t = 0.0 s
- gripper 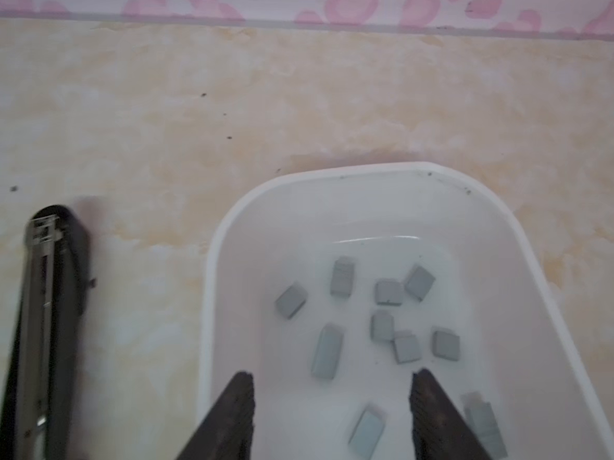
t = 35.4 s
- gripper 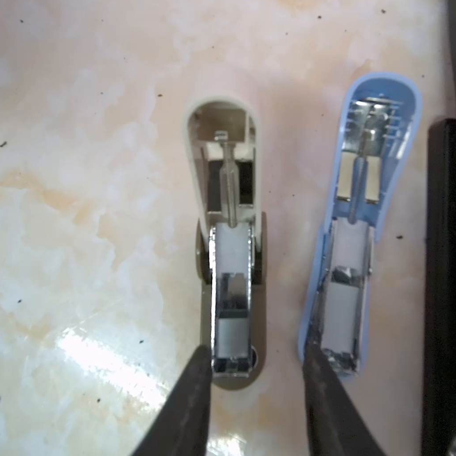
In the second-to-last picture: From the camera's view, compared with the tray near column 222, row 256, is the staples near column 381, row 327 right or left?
Right.

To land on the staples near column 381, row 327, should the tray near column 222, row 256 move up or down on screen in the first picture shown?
Down.

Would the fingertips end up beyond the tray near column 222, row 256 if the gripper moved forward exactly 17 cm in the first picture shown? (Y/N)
Y.

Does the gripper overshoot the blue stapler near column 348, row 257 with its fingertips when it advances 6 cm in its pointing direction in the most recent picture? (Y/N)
Y.

